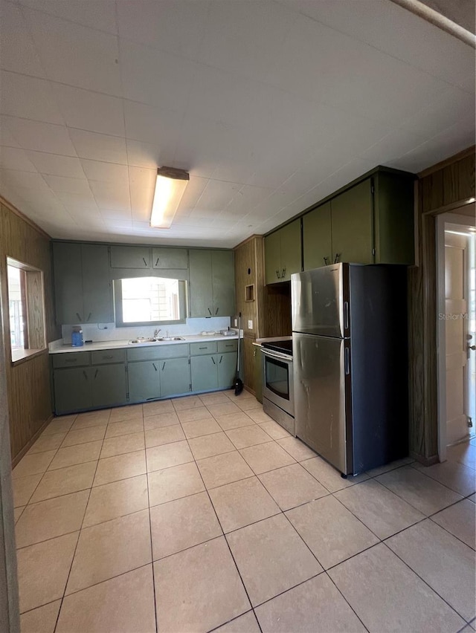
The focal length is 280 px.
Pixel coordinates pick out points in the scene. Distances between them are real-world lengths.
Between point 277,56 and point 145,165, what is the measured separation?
1.13 m

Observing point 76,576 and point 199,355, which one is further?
point 199,355

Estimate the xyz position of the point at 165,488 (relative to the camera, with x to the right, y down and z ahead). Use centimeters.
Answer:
(-55, 131, 211)

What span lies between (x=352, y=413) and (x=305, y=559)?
1001mm

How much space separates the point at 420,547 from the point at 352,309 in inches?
58.4

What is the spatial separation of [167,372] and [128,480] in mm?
1863

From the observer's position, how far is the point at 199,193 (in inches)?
96.4

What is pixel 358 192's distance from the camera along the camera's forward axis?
228 centimetres

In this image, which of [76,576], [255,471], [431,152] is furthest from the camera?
[255,471]

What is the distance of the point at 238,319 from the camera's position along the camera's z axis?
180 inches

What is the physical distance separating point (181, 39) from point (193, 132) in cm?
52

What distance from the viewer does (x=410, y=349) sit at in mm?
2378

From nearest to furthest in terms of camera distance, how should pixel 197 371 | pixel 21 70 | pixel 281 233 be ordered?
pixel 21 70, pixel 281 233, pixel 197 371

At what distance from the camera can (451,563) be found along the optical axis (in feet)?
4.87

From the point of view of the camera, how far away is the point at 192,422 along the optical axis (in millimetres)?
3232

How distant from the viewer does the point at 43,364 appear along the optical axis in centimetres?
326

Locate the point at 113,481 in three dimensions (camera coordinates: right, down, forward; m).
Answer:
(-1.00, 1.32, 2.22)

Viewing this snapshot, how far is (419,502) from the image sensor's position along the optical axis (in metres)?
1.89

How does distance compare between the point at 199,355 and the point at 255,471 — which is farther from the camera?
the point at 199,355

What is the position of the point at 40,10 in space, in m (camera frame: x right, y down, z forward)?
(-0.71, -1.11, 1.00)

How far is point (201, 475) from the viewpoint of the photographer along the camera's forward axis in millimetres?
2252

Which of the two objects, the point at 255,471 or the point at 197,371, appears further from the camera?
the point at 197,371

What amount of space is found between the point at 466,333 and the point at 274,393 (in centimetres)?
201
